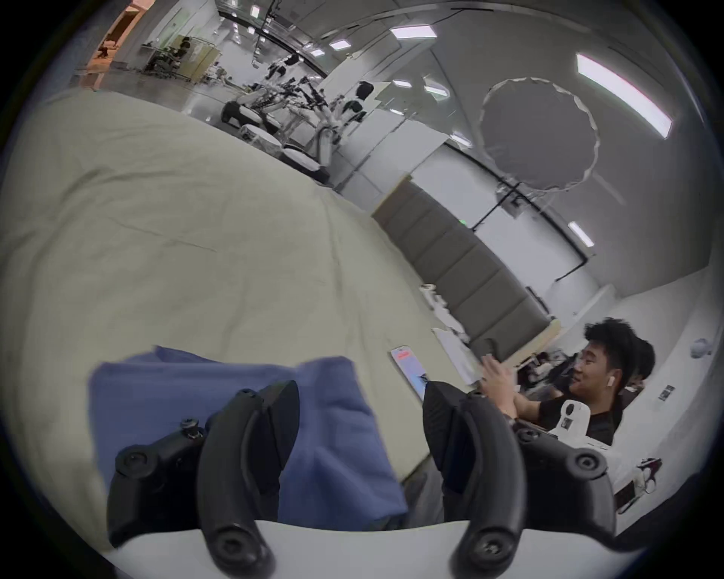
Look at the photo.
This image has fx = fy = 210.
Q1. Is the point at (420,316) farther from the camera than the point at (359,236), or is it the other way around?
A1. My answer is the point at (359,236).

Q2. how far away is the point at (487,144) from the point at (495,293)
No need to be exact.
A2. Around 106 centimeters.

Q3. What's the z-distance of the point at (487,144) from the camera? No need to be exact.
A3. 106 centimeters, roughly.

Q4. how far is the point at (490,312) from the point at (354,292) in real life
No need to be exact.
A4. They're about 66 centimeters apart.

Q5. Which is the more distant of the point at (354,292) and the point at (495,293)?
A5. Probably the point at (495,293).

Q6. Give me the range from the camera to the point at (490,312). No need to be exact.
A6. The camera is 80 centimeters from the point at (490,312).

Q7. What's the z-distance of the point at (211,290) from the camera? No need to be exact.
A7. Somewhere near 21 centimeters.

